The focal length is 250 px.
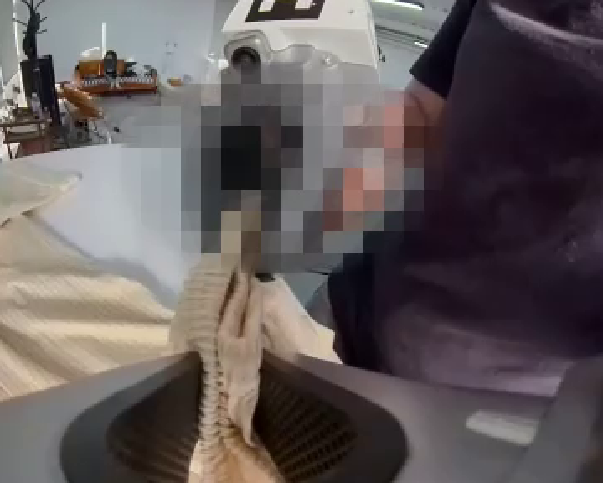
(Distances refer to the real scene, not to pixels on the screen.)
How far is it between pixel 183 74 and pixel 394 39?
4.42 metres

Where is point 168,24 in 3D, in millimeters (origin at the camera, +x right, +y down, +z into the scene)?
(-2327, -4439, 3583)

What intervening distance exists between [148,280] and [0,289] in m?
0.18

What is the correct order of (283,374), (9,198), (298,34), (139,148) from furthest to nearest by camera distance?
(139,148)
(9,198)
(298,34)
(283,374)

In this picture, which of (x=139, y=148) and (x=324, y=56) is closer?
(x=324, y=56)

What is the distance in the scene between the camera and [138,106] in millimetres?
3323

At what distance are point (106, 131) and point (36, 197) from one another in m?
3.31

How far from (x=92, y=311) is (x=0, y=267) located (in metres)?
0.15

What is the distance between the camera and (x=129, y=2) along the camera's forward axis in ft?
9.02

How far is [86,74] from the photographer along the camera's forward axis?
2.91m

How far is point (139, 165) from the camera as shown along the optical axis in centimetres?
41.3

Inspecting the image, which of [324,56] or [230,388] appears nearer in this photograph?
[230,388]

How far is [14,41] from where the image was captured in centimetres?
122.3

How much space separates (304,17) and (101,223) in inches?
13.82

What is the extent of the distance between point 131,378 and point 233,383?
0.145 feet

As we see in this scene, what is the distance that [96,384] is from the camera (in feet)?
0.19

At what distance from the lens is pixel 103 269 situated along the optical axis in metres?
0.24

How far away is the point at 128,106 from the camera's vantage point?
3.23 m

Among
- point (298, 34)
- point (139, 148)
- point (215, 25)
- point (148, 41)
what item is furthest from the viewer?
point (215, 25)

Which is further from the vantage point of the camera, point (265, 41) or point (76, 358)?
point (76, 358)

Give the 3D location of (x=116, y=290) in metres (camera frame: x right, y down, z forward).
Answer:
(-0.201, 0.059, 0.227)

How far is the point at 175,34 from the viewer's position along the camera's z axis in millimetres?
3822

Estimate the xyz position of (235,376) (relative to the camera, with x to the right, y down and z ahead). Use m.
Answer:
(-0.026, 0.059, 0.100)
